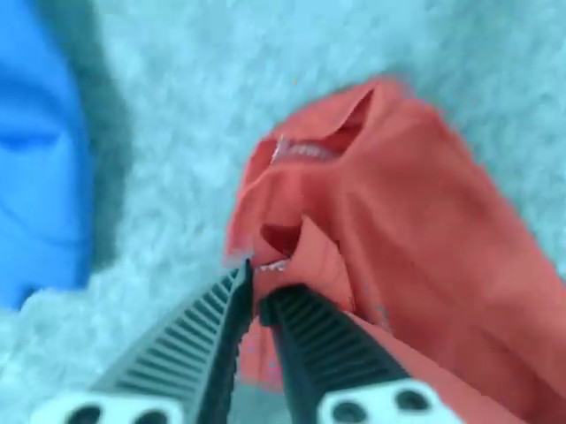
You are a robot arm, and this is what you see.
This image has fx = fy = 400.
Q: How far is the spot at pixel [21, 165] from me, looking through this camera? A rough figure will do.
A: 5 inches
Q: Tell me which of the spot at pixel [308, 306] and the spot at pixel [101, 261] is more distant from the lens.
A: the spot at pixel [101, 261]
Q: Quick one: depth of the spot at pixel [278, 93]? A rough figure will do.
A: 6 inches
Q: Range to the spot at pixel [509, 112]? A rough figure will do.
A: 7 inches
Q: Taking 4.9 inches as the threshold, is the spot at pixel [106, 331] beyond it from the camera? Answer yes or no.
A: yes
Q: What's the range from the camera to the spot at pixel [365, 71]? A rough figure will do.
A: 6 inches
